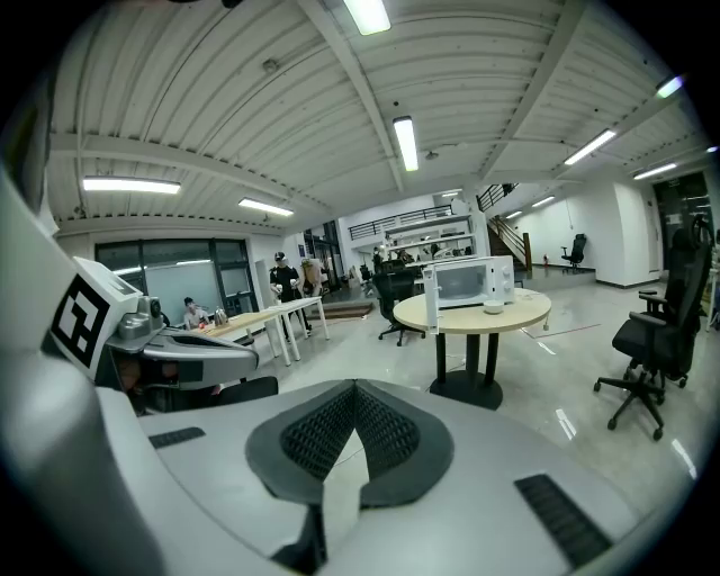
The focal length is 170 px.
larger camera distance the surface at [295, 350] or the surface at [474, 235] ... the surface at [474, 235]
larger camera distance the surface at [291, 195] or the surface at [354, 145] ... the surface at [291, 195]
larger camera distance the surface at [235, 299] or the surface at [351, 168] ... the surface at [235, 299]
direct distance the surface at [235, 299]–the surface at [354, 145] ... 439 cm
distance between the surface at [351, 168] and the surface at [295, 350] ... 321 cm
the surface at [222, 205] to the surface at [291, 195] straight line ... 146 cm
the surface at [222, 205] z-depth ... 267 cm
